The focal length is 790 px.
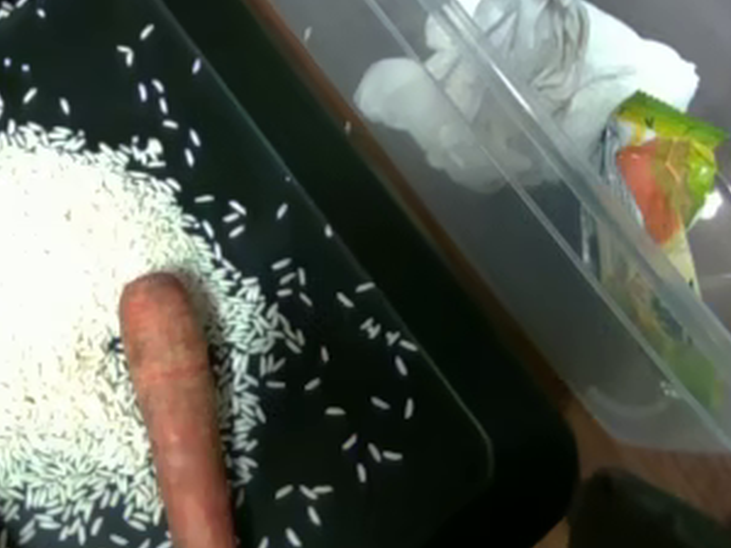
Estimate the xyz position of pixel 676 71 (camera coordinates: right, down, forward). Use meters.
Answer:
(0.115, -0.077, 0.323)

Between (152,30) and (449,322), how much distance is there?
15.9 centimetres

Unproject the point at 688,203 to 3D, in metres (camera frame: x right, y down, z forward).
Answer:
(0.121, -0.028, 0.332)

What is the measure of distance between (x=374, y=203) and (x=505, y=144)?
0.052 meters

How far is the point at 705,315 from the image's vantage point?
23.0 centimetres

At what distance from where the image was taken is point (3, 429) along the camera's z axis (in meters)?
0.253

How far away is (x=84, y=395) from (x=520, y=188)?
0.159m

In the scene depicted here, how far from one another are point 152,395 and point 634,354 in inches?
5.97

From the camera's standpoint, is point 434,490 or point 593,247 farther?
point 434,490

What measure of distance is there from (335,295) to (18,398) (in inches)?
4.69

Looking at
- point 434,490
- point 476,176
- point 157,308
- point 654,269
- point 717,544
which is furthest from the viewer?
point 434,490

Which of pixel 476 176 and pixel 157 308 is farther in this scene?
pixel 476 176

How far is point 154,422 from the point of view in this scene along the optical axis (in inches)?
9.83

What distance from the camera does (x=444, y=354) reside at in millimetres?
299

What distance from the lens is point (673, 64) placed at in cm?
32.4

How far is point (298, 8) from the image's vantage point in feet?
0.964

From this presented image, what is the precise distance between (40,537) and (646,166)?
25.9cm

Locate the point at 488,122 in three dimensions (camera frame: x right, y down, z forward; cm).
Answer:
(3.6, -4.6, 24.7)

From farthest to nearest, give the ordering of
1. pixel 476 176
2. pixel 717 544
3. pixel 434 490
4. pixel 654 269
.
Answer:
pixel 434 490
pixel 476 176
pixel 654 269
pixel 717 544

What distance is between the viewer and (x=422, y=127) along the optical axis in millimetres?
277

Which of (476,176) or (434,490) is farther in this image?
(434,490)

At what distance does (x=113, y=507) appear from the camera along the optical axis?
0.851 ft

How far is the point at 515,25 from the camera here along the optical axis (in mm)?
267
